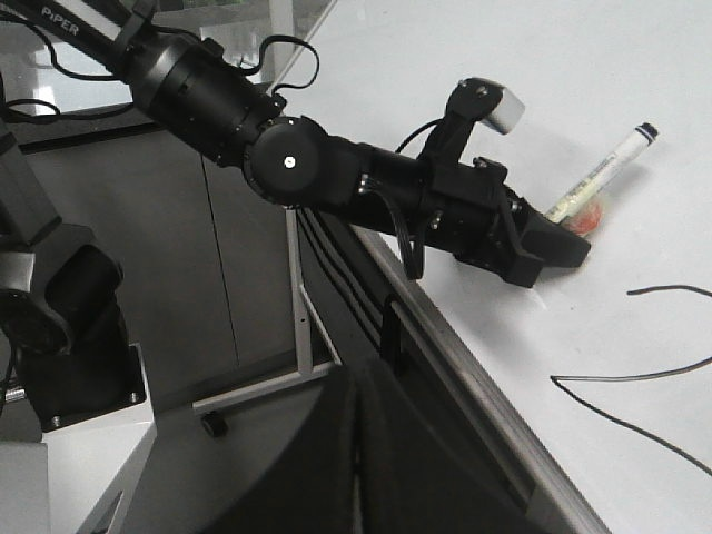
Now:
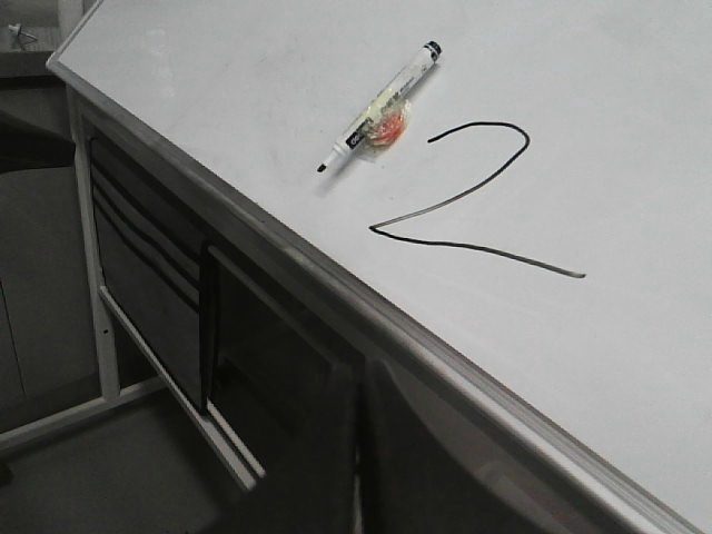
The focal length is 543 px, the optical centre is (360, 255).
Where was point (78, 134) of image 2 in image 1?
hidden
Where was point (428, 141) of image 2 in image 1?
[628, 293]
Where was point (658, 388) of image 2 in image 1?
out of view
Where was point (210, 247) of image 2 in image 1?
[393, 303]
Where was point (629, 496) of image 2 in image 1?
out of view
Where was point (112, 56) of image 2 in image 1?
[317, 106]
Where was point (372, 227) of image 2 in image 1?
[553, 378]
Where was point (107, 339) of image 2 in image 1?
[304, 327]
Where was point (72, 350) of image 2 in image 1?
[276, 331]
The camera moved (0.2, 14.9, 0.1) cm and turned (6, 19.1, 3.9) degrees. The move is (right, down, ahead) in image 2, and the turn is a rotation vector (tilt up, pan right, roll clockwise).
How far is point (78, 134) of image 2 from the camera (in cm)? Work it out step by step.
Same point in image 1: hidden, so can't triangulate
Depth ≈ 94.0 cm
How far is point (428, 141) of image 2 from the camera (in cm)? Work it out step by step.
Same point in image 1: (628, 293)
Lens distortion: small
With the camera's turn undone = (628, 293) rotated by (-6, -19.1, -3.9) degrees = (433, 334)
Disparity in y = 334 − 141 = 193 px
Pixels from centre = 334 − 255 = 79 px
Depth = (focal length × move down − pixels from centre × move ahead) / disparity = (543 × 14.9 − 79 × 0.1) / 193 = (8090.7 − 7.9) / 193 = 8082.8 / 193 = 41.9 cm
